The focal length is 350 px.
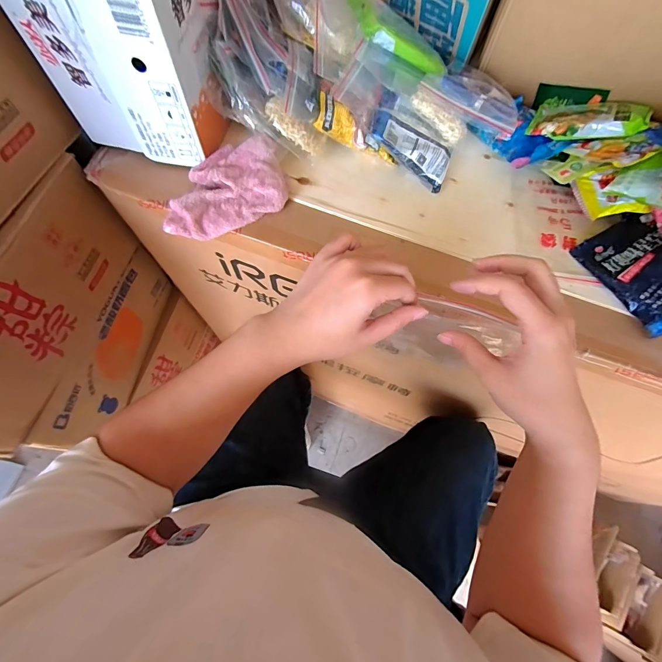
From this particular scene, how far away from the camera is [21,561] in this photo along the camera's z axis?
0.594 feet

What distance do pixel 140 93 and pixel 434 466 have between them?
0.68m

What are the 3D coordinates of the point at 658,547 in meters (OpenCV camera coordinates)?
(0.993, 0.654, 1.062)

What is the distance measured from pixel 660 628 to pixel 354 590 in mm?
1162

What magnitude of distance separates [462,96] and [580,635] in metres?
0.61

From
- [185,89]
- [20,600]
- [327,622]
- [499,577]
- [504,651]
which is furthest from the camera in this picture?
[185,89]

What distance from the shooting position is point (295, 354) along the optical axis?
278 mm

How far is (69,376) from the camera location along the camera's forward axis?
23.64 inches

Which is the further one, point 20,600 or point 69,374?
point 69,374

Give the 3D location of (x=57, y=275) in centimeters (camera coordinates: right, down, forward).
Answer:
(-40.1, -8.1, 51.3)

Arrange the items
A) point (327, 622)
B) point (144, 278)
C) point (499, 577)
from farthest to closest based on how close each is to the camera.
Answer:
point (144, 278)
point (499, 577)
point (327, 622)

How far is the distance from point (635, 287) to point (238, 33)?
1.895ft

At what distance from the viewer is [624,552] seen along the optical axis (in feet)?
3.04

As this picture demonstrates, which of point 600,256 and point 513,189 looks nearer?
point 600,256

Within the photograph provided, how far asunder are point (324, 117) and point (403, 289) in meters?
0.32

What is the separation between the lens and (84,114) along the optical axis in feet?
1.51

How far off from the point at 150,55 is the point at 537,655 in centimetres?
63.8

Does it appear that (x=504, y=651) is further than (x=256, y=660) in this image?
Yes

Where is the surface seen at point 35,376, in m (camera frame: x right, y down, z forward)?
(-0.445, 0.068, 0.529)

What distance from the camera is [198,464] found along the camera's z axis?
348 mm

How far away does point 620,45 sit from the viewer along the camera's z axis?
0.47 meters

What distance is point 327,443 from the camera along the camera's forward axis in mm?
1116

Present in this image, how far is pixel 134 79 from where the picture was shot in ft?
1.27
